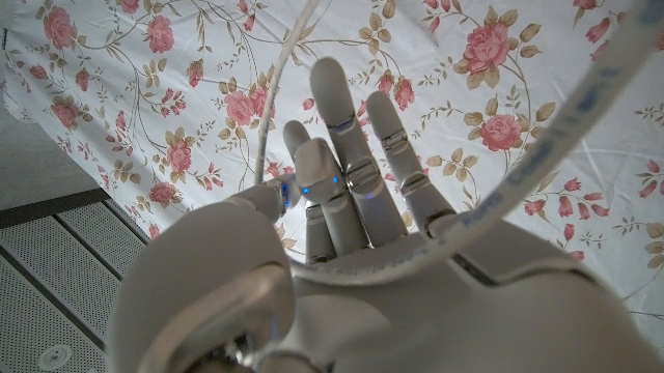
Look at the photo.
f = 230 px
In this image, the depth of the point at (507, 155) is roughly 33.1 cm.
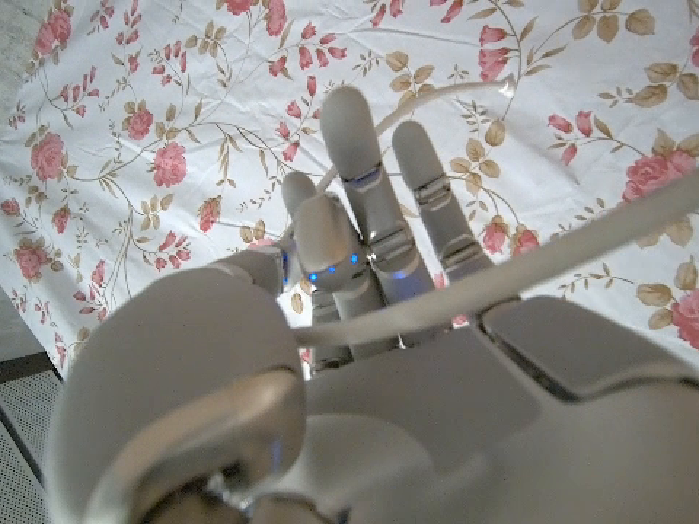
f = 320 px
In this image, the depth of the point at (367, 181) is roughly 11.6 cm.
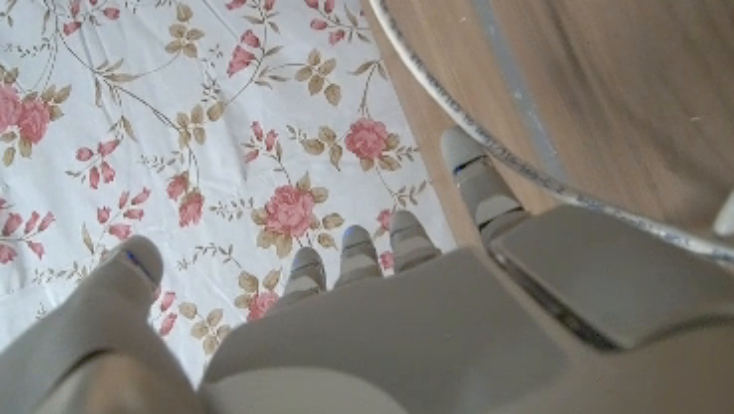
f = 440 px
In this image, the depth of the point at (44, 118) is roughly 48.8 cm.
